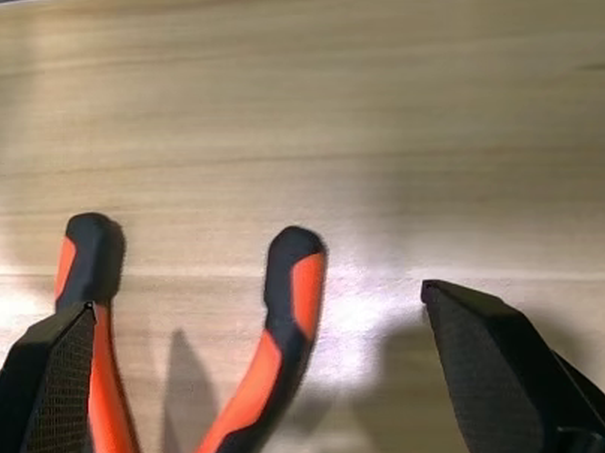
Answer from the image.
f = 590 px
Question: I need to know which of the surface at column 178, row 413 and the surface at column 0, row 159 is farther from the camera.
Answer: the surface at column 0, row 159

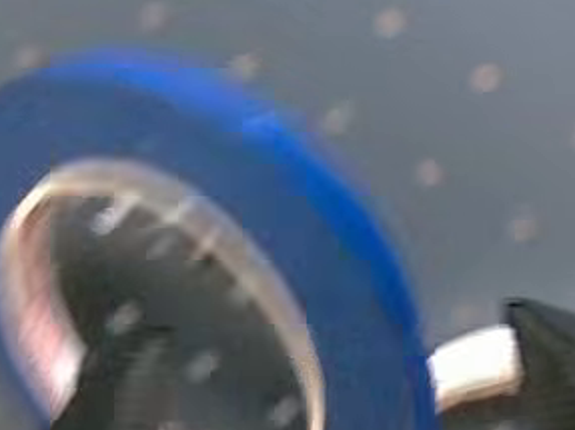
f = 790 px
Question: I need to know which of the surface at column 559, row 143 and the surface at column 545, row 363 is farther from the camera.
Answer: the surface at column 559, row 143

